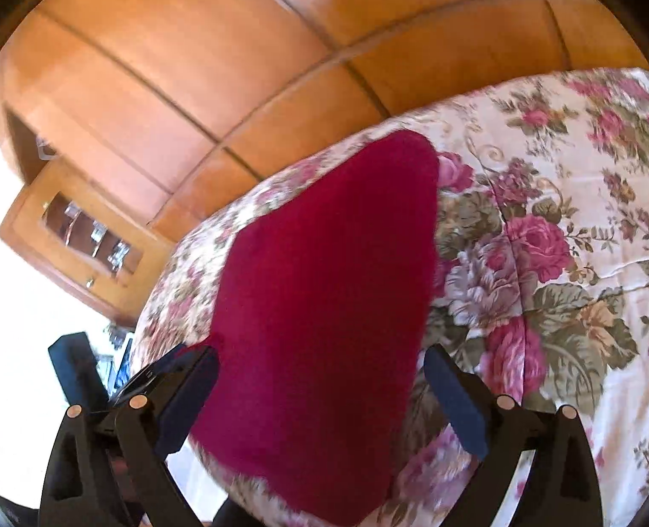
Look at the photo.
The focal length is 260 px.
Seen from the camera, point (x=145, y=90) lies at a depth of 45.4 cm.
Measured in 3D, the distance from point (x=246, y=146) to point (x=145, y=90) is 34.4 cm.
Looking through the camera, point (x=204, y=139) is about 60.3 cm away.
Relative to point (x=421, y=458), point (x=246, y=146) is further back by 48.7 cm.
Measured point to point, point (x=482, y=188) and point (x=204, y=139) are 67.4 cm apart.
